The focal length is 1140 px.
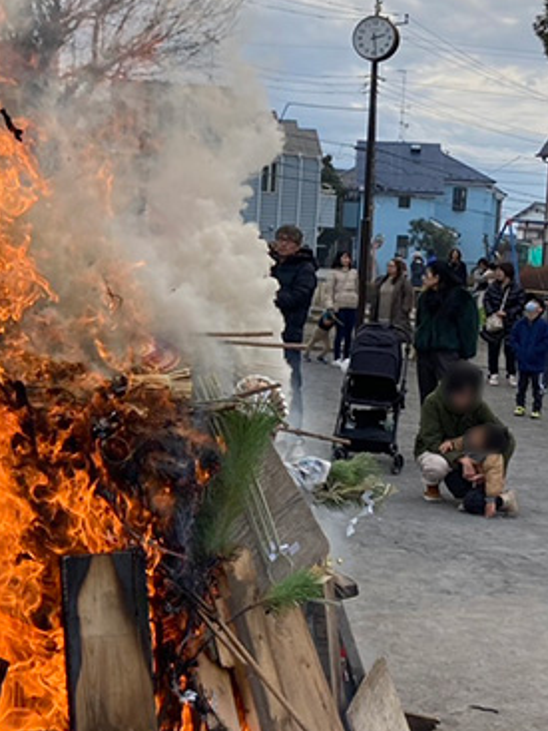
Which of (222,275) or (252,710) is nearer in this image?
(252,710)

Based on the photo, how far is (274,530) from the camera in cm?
407

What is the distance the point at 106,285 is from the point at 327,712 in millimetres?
1664

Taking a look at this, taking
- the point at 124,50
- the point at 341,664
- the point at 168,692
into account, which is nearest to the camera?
the point at 168,692

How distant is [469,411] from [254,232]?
16.7 ft

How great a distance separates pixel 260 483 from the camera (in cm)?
408

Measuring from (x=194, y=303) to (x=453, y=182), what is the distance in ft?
235

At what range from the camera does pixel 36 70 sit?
4.68 m

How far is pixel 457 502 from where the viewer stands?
32.3ft

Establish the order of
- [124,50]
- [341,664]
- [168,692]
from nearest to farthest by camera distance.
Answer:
[168,692] → [341,664] → [124,50]

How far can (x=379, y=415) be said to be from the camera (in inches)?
444

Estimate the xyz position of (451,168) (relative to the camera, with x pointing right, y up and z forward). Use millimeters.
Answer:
(11662, 13079, 76104)

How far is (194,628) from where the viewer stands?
3649 millimetres

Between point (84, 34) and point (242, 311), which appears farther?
point (84, 34)

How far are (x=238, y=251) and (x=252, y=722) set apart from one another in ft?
6.65

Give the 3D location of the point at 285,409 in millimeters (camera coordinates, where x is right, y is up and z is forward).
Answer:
(41, -161, 4276)

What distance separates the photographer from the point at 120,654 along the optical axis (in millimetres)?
3381

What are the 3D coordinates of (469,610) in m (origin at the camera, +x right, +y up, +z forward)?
(1.13, -1.42, 6.84)

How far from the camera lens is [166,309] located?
167 inches

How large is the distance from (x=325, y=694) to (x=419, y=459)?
6073mm

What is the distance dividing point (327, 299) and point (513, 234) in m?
9.12

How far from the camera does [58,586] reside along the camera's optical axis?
3.61m

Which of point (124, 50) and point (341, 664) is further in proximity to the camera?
point (124, 50)
